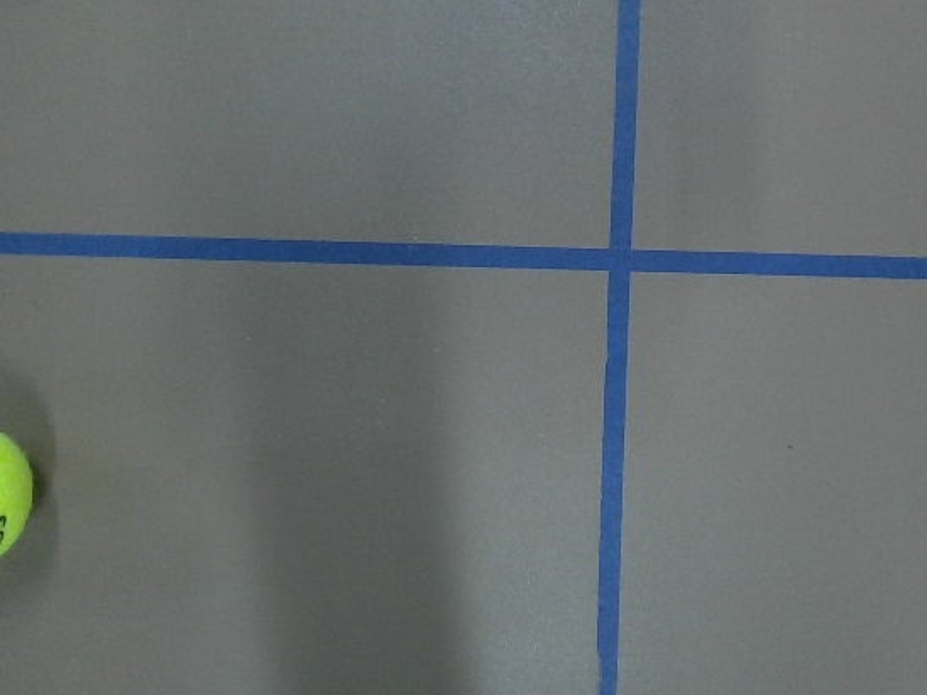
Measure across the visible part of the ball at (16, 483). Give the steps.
Physical size ≈ 4.1 cm
Opposite edges: (16, 443), (16, 540)
Size in the image = 540 − 443 = 97 px
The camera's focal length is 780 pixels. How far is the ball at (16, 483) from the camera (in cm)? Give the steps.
Depth = focal length × physical size / size in the image = 780 × 4.1 / 97 = 33.0 cm
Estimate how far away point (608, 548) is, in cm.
36.3
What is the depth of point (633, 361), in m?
0.359
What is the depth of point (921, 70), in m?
0.355
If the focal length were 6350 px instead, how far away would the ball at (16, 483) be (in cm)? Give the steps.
Depth = focal length × physical size / size in the image = 6350 × 4.1 / 97 = 268.4 cm
